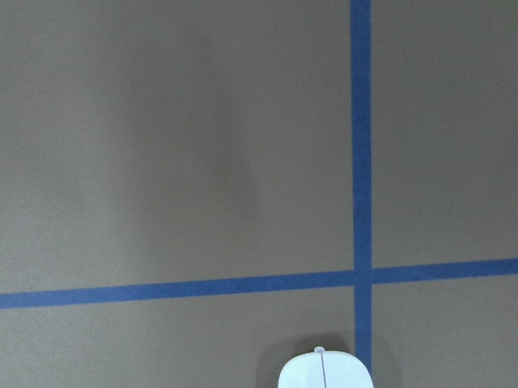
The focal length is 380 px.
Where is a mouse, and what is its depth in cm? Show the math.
Position in the image: (322, 368)
Edges: (283, 366), (365, 366)
Apparent size = 365 - 283 = 82 px
True size ≈ 4.7 cm
Depth = focal length * true size / apparent size = 380 * 4.7 / 82 = 21.8 cm
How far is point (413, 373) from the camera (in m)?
0.232
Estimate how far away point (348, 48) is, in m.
0.188
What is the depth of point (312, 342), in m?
0.228
